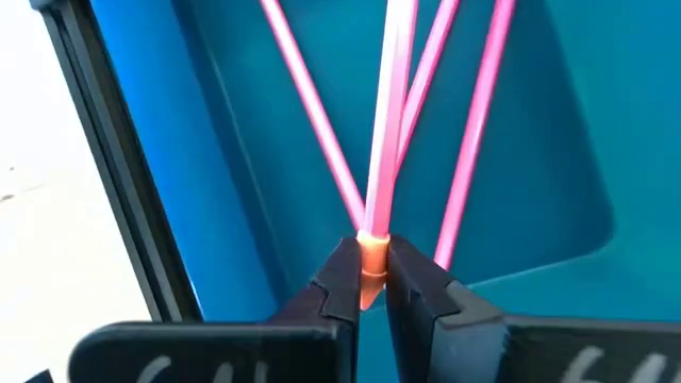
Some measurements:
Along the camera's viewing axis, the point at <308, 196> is 19 cm out.
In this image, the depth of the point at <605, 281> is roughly 16 cm.
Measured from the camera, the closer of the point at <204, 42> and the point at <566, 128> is the point at <566, 128>.
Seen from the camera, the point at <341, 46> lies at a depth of 18 cm.
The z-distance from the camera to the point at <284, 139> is 19 cm.
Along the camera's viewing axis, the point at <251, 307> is 17 cm out.
